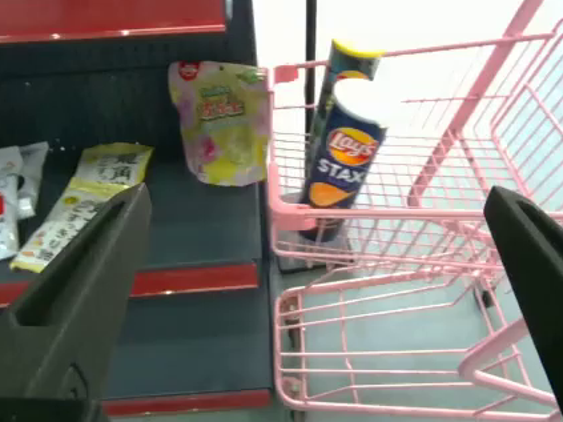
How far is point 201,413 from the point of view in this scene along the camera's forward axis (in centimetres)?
100.9

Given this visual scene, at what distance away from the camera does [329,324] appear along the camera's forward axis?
45.18 inches

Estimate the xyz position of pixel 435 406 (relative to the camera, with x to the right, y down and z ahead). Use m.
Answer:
(0.366, 0.463, 1.023)

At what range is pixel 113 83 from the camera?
2.480 ft

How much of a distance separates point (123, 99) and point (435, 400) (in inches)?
37.54

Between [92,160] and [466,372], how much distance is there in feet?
2.433

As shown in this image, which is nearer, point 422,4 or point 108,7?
point 108,7

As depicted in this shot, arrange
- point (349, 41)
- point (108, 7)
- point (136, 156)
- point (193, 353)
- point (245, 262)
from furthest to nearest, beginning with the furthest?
point (193, 353) > point (136, 156) > point (245, 262) > point (349, 41) > point (108, 7)

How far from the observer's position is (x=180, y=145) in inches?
33.61

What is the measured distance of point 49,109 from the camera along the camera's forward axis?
2.582 feet

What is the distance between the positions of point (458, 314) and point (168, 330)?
756 millimetres

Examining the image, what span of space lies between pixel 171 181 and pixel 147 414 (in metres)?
0.565

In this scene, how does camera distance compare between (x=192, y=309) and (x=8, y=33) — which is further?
(x=192, y=309)

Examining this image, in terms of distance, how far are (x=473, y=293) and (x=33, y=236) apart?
1.071 m

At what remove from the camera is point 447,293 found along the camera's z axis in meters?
1.209

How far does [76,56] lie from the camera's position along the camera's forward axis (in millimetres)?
716

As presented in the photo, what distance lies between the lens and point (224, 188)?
77.8 centimetres

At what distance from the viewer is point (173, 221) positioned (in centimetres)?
73.1

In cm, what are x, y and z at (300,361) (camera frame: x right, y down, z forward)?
(4.5, 35.6, 102.7)

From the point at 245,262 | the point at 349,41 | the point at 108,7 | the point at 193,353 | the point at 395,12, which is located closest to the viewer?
the point at 108,7

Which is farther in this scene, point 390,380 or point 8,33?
point 390,380

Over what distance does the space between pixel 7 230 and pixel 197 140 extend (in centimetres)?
33.5

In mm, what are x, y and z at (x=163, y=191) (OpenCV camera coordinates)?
(-210, -35, 778)
